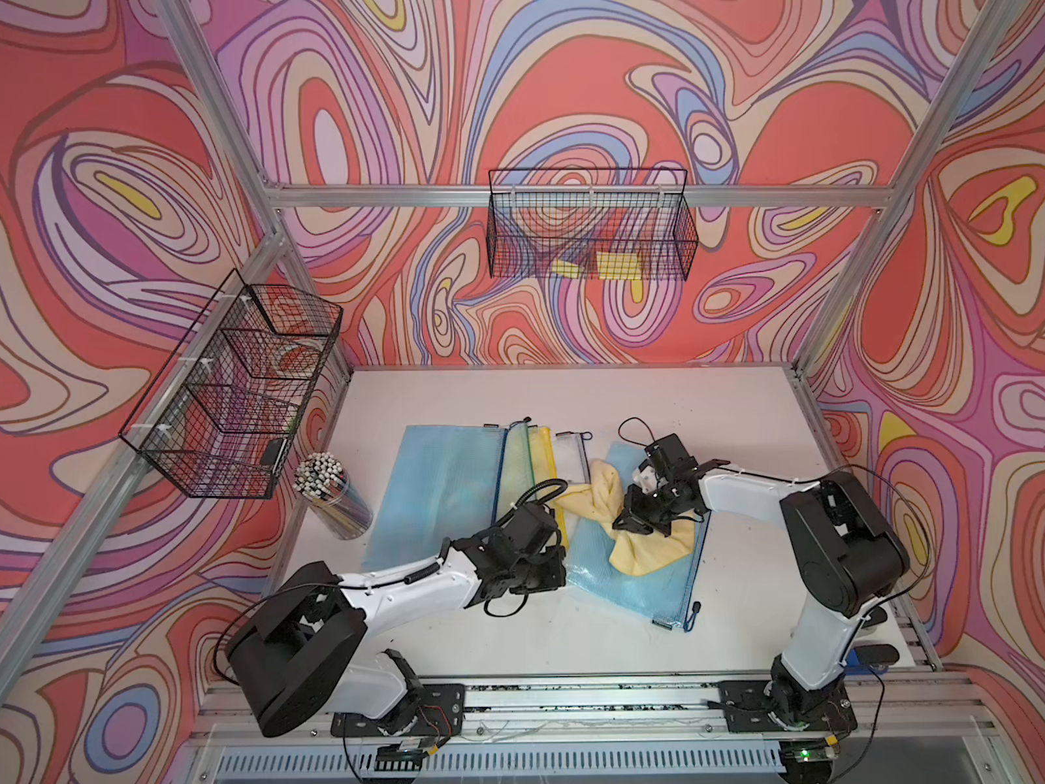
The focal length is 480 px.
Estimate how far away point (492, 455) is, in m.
1.044
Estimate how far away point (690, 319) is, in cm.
116.9
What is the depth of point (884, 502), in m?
0.975
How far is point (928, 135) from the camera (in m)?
0.824
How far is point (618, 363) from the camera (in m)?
1.269
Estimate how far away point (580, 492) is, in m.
0.972
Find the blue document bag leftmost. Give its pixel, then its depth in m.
(440, 486), 1.013 m
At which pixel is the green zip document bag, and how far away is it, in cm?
(516, 476), 101.2 cm
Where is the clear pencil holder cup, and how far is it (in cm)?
(322, 480), 80.9 cm
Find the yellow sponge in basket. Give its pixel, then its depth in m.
(621, 261), 0.930 m
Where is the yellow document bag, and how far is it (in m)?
(542, 454), 1.052 m
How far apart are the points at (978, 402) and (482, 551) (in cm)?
79.2
